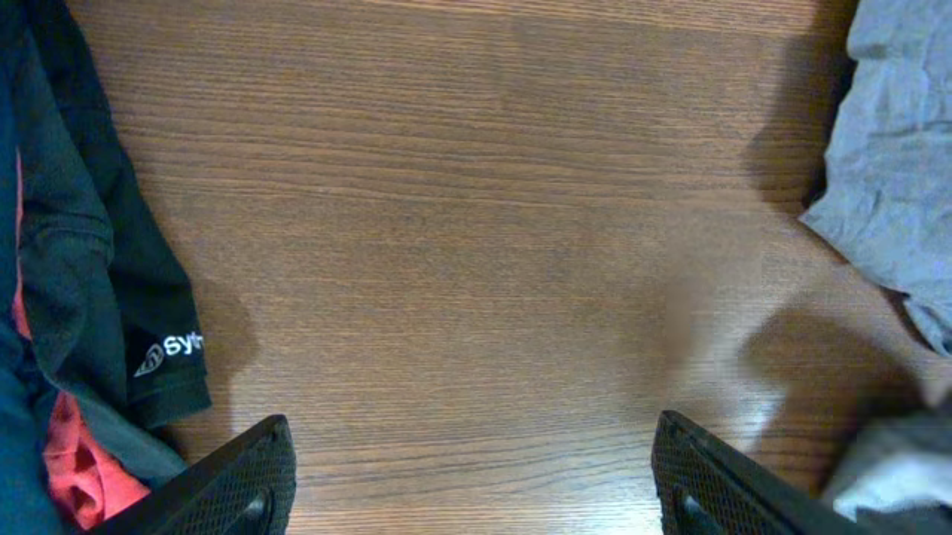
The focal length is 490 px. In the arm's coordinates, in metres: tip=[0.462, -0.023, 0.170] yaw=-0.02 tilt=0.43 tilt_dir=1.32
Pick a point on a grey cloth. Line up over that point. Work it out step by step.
Grey cloth: pixel (881, 216)
Where the gripper would land: (441, 316)
Gap right in the picture ≈ 0.260 m
Gap up in the picture ≈ 0.061 m
Picture right, in the arm's axes = (cos(yaw), sin(yaw)) = (cos(-0.02), sin(-0.02)) = (1.000, -0.020)
Picture up, in the arm's axes = (-sin(yaw), cos(yaw)) = (0.020, 1.000)
Move = gap right × picture right + gap up × picture up = 0.260 × (1.000, -0.020) + 0.061 × (0.020, 1.000) = (0.261, 0.056) m
Target = tip + move = (0.462, -0.023) + (0.261, 0.056) = (0.723, 0.033) m
Length of the move = √(0.261² + 0.056²) = 0.267 m
Lined up to begin with (within 0.02 m)? 0.267 ≥ 0.02, so no
